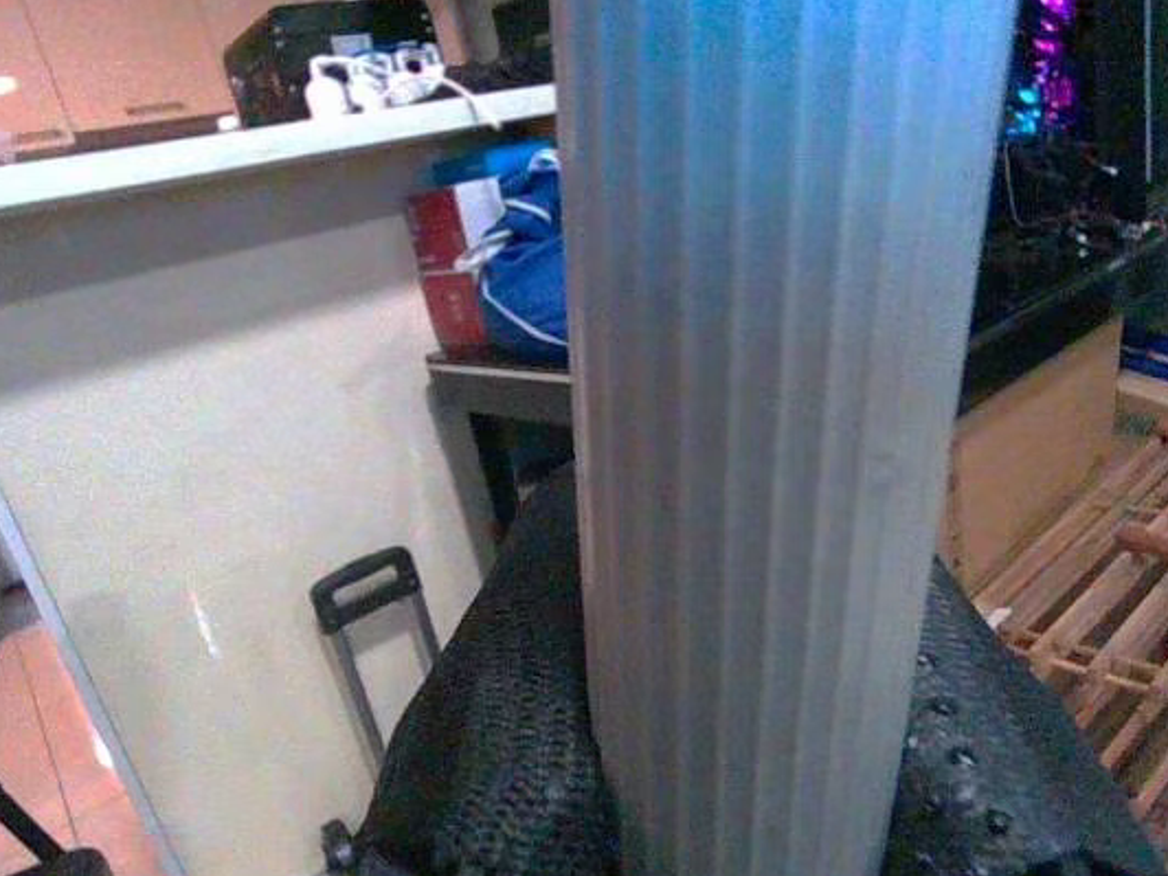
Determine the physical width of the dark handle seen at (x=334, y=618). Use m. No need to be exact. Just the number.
0.08
